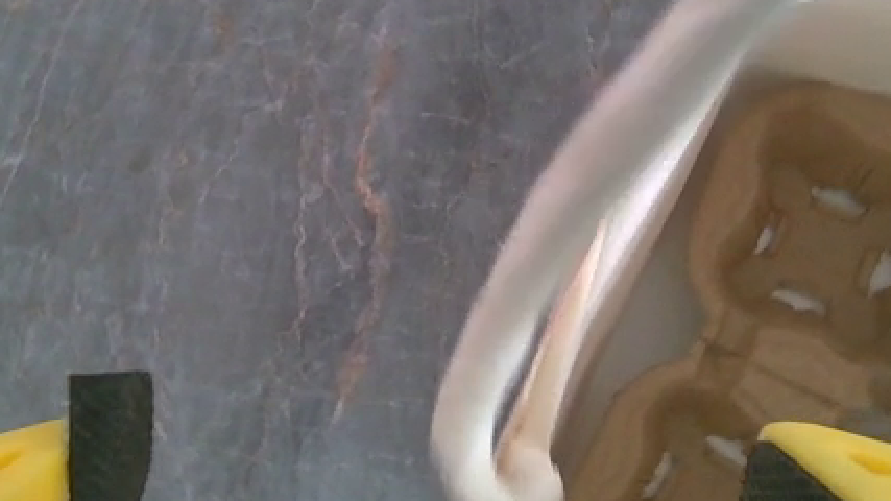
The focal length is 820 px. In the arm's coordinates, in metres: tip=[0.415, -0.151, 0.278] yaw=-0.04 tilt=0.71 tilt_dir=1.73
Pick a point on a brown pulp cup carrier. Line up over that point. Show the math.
Brown pulp cup carrier: pixel (808, 320)
Going straight down, the gripper lands at: (541, 384)
Error right in the picture ≈ 0.104 m
Error up in the picture ≈ 0.023 m
Picture right, in the arm's axes = (cos(yaw), sin(yaw)) = (cos(-0.04), sin(-0.04)) = (0.999, -0.040)
Picture up, in the arm's axes = (-sin(yaw), cos(yaw)) = (0.040, 0.999)
Move = error right * picture right + error up * picture up = 0.104 * (0.999, -0.040) + 0.023 * (0.040, 0.999) = (0.105, 0.019) m
Goal = tip + move = (0.415, -0.151) + (0.105, 0.019) = (0.520, -0.132) m
Distance to move = sqrt(0.105^2 + 0.019^2) = 0.107 m
Lined up before the move (within 0.02 m)? 0.107 >= 0.02, so no
